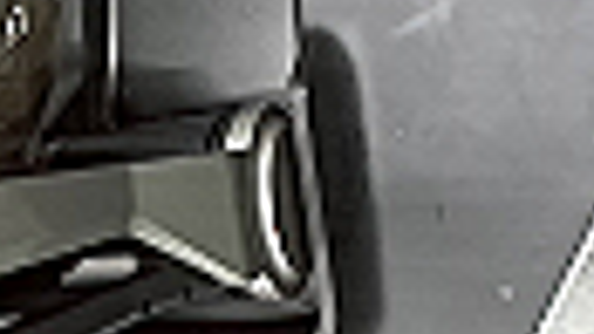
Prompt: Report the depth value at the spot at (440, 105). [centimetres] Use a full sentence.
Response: From where the picture was taken, the spot at (440, 105) is about 38.6 centimetres away.

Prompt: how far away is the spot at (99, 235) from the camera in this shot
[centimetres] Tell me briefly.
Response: The scene depth at the spot at (99, 235) is 24.6 centimetres.

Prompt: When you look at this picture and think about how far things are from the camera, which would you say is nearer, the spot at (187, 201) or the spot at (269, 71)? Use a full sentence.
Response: Of the spot at (187, 201) and the spot at (269, 71), the shallower in depth is the spot at (187, 201).

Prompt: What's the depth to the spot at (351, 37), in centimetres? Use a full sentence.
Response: The distance between the lens and the spot at (351, 37) is 40.7 centimetres.

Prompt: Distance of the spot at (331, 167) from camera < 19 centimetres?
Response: No

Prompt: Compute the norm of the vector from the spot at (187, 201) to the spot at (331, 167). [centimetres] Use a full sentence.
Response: The 3D distance between the spot at (187, 201) and the spot at (331, 167) comes to 12.9 centimetres.

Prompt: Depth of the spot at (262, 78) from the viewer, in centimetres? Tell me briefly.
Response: The depth of the spot at (262, 78) is 46.2 centimetres.

